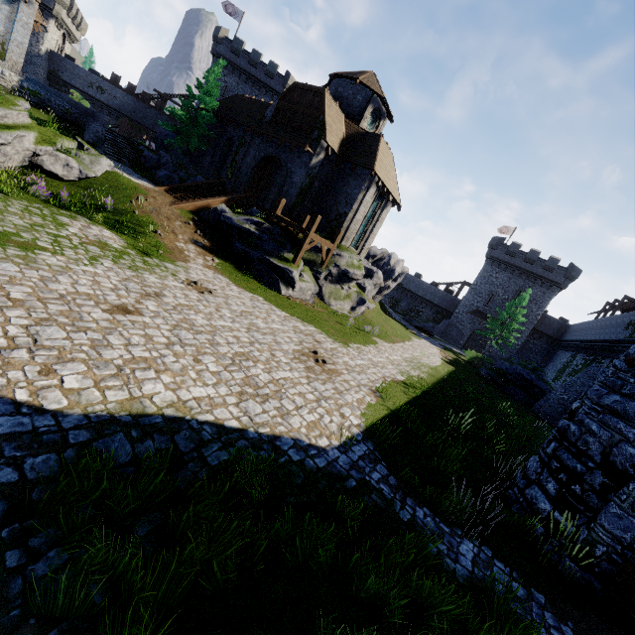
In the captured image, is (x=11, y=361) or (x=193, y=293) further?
(x=193, y=293)

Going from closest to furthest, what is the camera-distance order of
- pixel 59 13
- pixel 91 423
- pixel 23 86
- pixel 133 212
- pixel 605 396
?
pixel 91 423 < pixel 605 396 < pixel 133 212 < pixel 23 86 < pixel 59 13

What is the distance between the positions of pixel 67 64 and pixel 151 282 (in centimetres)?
5234

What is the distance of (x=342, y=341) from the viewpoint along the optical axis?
50.5 ft

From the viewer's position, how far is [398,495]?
6.80 m

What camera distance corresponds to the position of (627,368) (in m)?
8.29

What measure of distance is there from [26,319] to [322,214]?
21.6 meters

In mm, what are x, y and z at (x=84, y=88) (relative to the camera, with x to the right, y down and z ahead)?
(-31328, -30793, 42750)

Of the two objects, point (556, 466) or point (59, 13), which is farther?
point (59, 13)

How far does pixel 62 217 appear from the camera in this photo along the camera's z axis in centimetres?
1186

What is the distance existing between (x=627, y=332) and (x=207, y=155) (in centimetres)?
3785

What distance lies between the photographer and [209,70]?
1093 inches

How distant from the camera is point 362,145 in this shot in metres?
24.2

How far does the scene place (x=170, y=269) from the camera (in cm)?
1253

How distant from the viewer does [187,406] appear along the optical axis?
5.86m

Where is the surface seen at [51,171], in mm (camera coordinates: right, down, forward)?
(-12396, -6810, 14773)

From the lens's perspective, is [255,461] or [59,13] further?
[59,13]

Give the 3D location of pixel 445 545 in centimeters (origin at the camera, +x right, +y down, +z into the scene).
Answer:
(250, 444, 619)

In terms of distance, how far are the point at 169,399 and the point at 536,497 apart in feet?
30.4

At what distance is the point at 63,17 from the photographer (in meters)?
39.8

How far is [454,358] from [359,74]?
27202 millimetres

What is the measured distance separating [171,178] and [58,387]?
68.8 ft

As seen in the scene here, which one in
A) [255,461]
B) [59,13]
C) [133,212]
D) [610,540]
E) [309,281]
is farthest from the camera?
[59,13]
